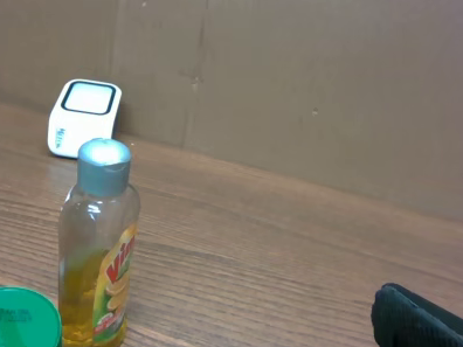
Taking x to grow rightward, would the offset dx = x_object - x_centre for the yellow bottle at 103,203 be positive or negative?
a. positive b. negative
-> b
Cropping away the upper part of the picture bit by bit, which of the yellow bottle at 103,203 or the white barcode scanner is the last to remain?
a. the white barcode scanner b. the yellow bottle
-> b
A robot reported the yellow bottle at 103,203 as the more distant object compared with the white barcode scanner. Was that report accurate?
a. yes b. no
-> b
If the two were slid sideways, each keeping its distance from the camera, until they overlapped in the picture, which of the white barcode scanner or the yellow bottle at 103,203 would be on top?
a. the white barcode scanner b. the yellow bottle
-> b
